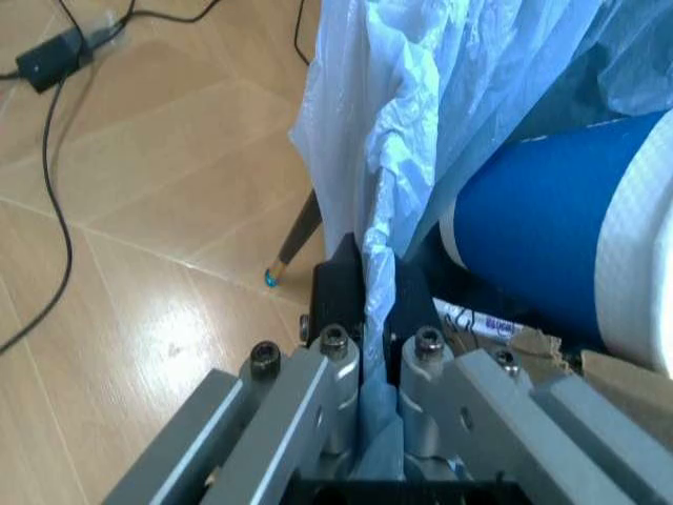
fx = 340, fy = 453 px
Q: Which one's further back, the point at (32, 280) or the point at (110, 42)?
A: the point at (110, 42)
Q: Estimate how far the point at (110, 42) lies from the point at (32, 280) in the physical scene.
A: approx. 17.3 in
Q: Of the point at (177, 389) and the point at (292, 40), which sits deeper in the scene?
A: the point at (292, 40)
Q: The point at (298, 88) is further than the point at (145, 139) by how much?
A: approx. 6.1 in
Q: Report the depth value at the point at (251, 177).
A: approx. 32.7 in
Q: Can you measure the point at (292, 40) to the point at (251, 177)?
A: approx. 14.0 in
